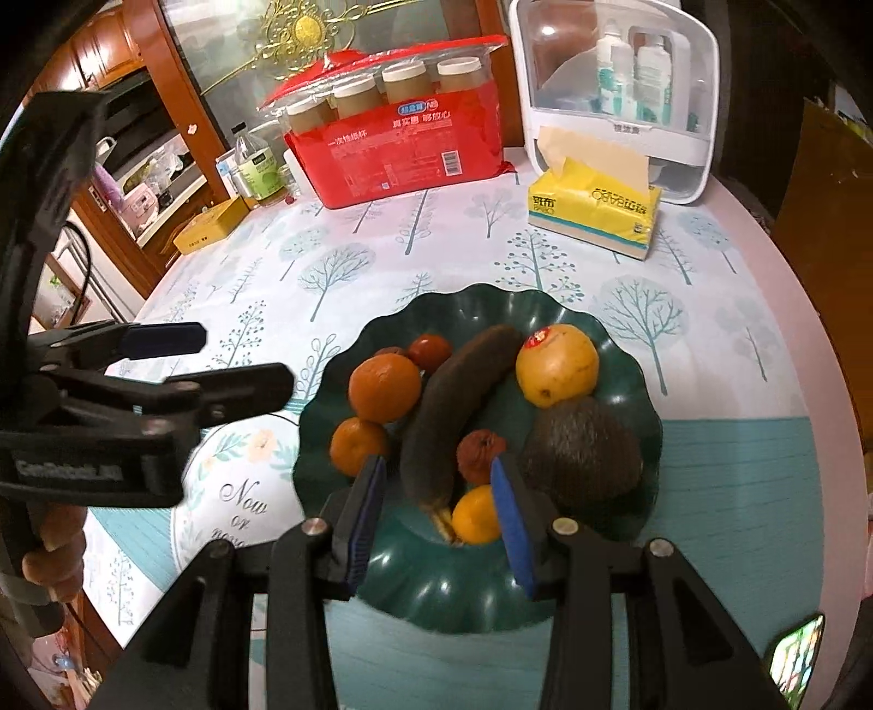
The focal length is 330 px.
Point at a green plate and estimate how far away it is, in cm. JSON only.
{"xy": [615, 371], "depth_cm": 20.1}
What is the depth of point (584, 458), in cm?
14.5
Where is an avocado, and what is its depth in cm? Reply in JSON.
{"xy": [584, 454], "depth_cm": 14.5}
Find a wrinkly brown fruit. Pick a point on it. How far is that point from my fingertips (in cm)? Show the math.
Where the fingertips would meet: pixel (440, 467), depth: about 12.9 cm
Wrinkly brown fruit: pixel (480, 454), depth: about 18.0 cm
Ahead = object depth - fingertip depth = 18.0 - 12.9 = 5.1 cm
Right of the fingertips: about 2.2 cm
Down from the fingertips: about 0.7 cm
Straight-line distance = sqrt(ahead^2 + right^2 + down^2) = sqrt(5.1^2 + 2.2^2 + 0.7^2) = 5.6 cm
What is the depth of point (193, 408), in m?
0.074
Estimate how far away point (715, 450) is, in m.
0.172
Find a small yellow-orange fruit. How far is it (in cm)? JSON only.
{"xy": [474, 516], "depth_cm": 16.3}
